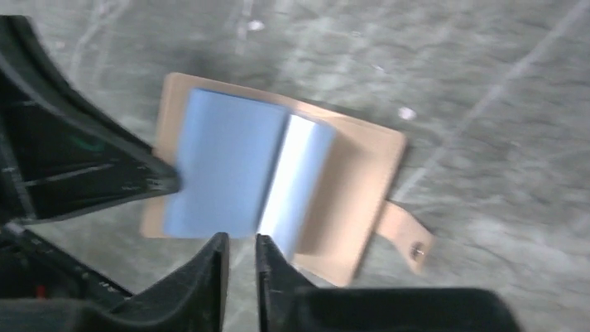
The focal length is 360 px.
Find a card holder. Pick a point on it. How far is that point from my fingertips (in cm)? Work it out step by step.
Where the fingertips would meet: pixel (242, 242), depth ≈ 14.9 cm
Card holder: pixel (287, 166), depth ≈ 22.5 cm
Ahead = object depth - fingertip depth = 22.5 - 14.9 = 7.6 cm
Right of the fingertips ≈ 2.5 cm
Down from the fingertips ≈ -3.8 cm
Distance = √(ahead² + right² + down²) = √(7.6² + 2.5² + (-3.8)²) = 8.9 cm
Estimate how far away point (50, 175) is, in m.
0.189
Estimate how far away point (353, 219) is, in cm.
23.0
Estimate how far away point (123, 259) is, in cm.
34.8
